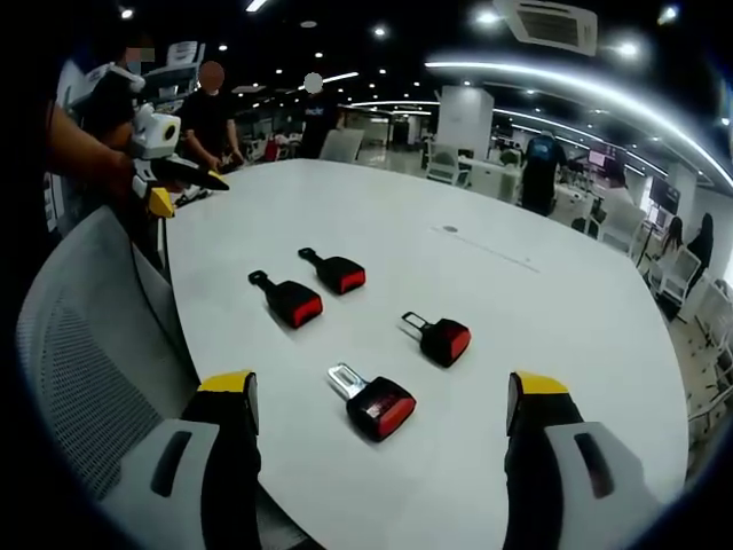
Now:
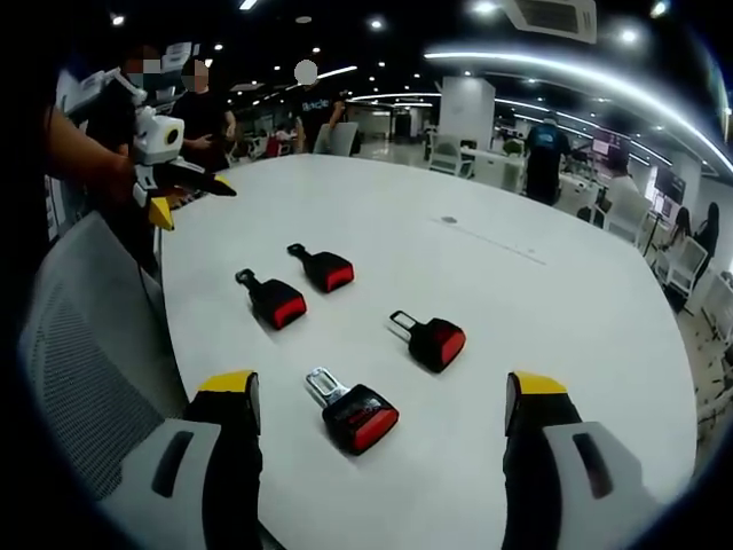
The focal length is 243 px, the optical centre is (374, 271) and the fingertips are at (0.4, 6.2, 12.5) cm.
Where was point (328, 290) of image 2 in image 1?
[341, 292]
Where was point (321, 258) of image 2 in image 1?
[333, 262]
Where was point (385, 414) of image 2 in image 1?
[404, 402]
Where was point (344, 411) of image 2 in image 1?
[368, 400]
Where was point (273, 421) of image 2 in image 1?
[295, 413]
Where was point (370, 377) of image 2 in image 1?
[386, 371]
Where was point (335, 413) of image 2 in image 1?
[358, 403]
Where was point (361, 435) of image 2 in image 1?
[384, 423]
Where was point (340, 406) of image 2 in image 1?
[363, 396]
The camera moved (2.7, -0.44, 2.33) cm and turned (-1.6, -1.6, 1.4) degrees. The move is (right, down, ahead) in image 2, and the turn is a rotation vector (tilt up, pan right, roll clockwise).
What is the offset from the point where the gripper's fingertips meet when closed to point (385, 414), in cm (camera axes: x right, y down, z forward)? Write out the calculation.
Same point in image 1: (404, 402)
Lens distortion: too large to triangulate
Depth by eye ≈ 17.3 cm
Right of the camera ≈ 0.9 cm
Down from the camera ≈ 11.6 cm
Offset = (right, down, depth) - fingertips = (0.9, 11.6, 17.3) - (0.4, 6.2, 12.5) = (0.5, 5.4, 4.8) cm
Between the fingers? no
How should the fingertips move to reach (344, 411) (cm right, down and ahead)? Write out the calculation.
Same point in image 1: (368, 400)
Lens distortion: too large to triangulate
Depth by eye ≈ 17.3 cm
Right of the camera ≈ -2.4 cm
Down from the camera ≈ 11.4 cm
Offset = (right, down, depth) - fingertips = (-2.4, 11.4, 17.3) - (0.4, 6.2, 12.5) = (-2.8, 5.2, 4.8) cm
Between the fingers? no
